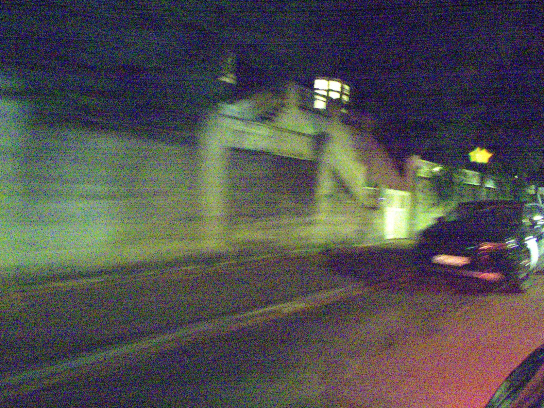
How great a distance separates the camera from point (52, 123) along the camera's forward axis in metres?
4.86

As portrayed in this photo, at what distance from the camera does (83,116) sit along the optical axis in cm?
531

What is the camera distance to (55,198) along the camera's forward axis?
4857 millimetres

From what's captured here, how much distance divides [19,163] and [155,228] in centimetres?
223

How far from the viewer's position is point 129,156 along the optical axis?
563cm

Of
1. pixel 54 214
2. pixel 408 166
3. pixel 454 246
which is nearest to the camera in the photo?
pixel 54 214

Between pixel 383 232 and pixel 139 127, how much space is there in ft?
27.5

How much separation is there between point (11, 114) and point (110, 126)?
1624 mm

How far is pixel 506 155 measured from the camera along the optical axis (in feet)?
64.1

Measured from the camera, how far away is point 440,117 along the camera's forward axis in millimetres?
12020

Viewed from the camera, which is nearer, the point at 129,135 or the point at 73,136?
the point at 73,136

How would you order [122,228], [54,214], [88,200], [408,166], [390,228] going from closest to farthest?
[54,214]
[88,200]
[122,228]
[390,228]
[408,166]

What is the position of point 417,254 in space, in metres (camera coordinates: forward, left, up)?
(7.01, -2.94, -0.98)

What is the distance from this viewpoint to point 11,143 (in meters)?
4.51

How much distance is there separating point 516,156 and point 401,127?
8789 millimetres

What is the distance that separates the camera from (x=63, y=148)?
16.2 feet

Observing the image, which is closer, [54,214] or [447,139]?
[54,214]

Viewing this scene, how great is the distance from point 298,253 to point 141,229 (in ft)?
13.0

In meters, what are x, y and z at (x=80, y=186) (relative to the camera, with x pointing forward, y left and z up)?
(5.10, 2.97, 0.26)

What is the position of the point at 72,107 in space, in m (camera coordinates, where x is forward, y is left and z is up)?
(4.65, 2.83, 1.32)

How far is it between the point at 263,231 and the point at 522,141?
691 inches

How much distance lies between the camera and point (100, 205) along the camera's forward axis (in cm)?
530

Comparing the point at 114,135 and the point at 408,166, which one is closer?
the point at 114,135
